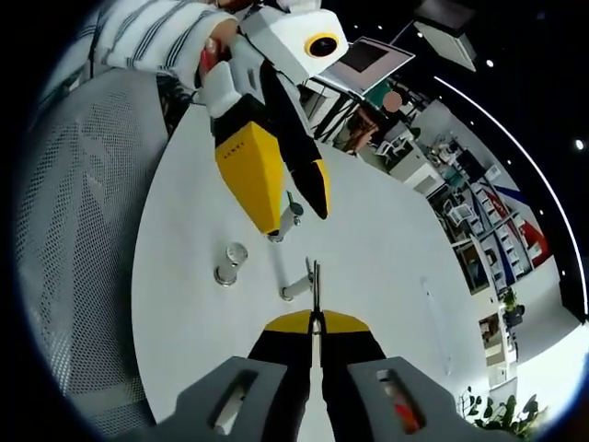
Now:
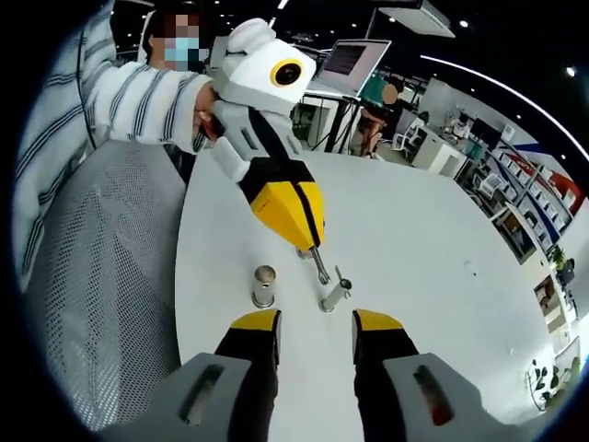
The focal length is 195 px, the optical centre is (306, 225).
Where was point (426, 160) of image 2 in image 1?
[404, 173]
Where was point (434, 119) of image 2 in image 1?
[424, 137]
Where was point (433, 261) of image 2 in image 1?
[392, 272]
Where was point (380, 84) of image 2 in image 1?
[384, 89]
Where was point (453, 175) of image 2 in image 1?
[426, 194]
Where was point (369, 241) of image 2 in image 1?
[337, 238]
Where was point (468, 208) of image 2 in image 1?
[436, 230]
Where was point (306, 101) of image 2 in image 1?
[308, 84]
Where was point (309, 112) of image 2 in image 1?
[306, 95]
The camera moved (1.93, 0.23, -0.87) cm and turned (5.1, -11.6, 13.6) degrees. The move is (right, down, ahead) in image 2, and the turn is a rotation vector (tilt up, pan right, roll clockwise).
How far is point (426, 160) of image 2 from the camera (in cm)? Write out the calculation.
Match in image 1: (404, 173)
Lens distortion: too large to triangulate
Depth ~ 270.3 cm
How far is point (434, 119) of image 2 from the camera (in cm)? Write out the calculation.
Match in image 1: (424, 137)
Lens distortion: too large to triangulate
Depth ~ 389.5 cm
